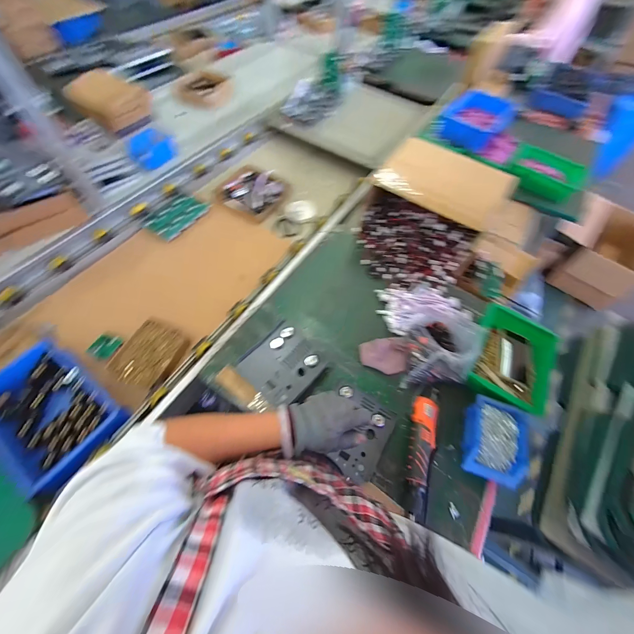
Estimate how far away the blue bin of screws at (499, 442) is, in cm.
60.0
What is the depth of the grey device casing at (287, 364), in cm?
66.8
